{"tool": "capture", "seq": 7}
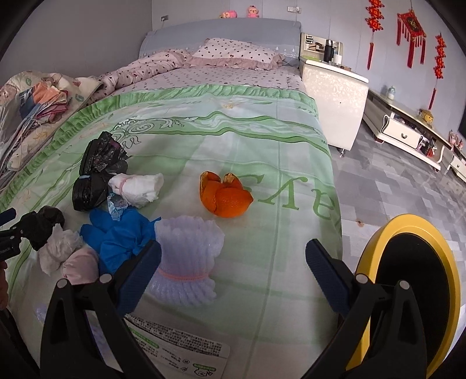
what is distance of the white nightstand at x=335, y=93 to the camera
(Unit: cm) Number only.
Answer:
87.7
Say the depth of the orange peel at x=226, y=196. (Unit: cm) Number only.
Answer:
17.6
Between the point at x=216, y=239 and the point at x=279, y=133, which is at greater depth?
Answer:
point at x=279, y=133
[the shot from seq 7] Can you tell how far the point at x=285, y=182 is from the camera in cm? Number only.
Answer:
23.3
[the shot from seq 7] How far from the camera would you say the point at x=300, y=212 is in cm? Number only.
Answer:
20.0
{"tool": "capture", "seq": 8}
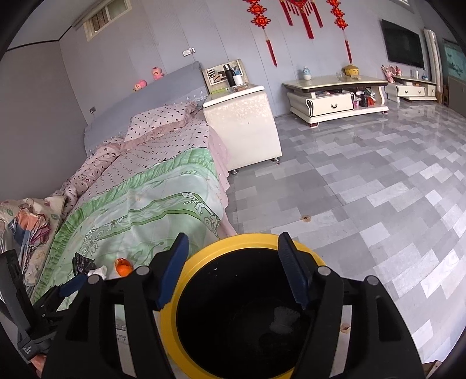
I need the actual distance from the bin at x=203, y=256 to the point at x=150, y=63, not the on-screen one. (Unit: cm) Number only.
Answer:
248.7
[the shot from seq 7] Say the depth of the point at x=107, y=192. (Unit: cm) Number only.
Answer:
20.3
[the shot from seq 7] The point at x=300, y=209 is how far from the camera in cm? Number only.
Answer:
20.3
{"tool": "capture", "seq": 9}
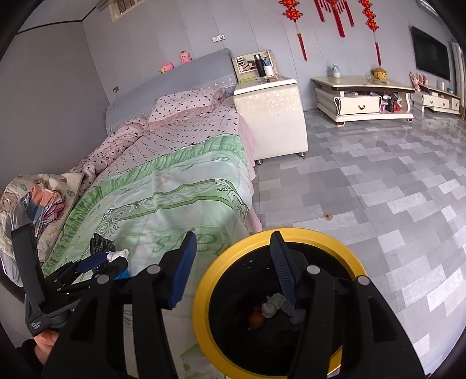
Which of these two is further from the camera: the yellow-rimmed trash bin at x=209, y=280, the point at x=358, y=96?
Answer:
point at x=358, y=96
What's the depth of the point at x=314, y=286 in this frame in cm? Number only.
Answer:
6.7
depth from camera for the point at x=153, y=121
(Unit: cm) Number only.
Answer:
160.3
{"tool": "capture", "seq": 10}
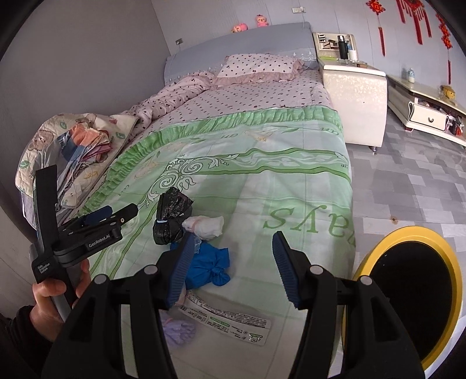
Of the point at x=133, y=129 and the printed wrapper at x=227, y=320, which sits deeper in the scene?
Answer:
point at x=133, y=129
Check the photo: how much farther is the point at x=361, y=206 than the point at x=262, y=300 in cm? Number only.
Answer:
54.6
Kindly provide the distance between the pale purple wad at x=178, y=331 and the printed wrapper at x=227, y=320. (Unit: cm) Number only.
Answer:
7.3
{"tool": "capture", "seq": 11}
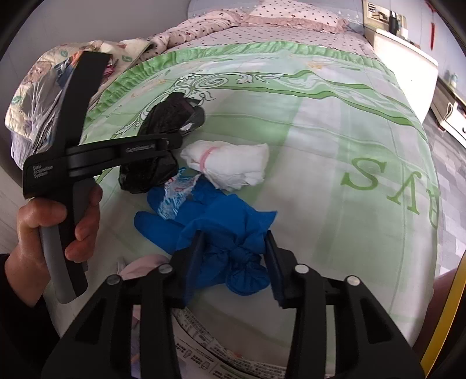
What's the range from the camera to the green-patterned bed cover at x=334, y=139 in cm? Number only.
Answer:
17.6
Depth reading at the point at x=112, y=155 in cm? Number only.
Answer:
10.3
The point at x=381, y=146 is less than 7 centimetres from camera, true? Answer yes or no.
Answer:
no
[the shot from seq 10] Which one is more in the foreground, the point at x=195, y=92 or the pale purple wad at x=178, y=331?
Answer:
pale purple wad at x=178, y=331
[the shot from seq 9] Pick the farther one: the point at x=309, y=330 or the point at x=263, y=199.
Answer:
point at x=263, y=199
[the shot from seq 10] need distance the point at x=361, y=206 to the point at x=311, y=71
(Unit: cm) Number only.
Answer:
133.2
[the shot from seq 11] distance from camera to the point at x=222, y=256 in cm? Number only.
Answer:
10.8
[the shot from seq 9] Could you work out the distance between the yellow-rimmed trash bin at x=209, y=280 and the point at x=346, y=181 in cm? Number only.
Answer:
107.8
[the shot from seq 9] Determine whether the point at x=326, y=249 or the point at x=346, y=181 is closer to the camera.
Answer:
point at x=326, y=249
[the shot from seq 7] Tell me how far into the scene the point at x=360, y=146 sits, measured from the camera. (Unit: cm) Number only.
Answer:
127.0
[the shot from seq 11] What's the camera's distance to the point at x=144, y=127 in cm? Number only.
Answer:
16.7
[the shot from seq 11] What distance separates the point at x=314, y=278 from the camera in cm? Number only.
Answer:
6.7
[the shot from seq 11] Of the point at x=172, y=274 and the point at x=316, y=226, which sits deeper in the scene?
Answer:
point at x=316, y=226
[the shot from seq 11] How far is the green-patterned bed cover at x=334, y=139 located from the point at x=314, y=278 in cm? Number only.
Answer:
16.6
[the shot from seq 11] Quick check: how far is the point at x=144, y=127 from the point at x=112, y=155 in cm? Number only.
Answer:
7.9
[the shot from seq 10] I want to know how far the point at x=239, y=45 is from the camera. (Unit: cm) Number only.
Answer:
152.7
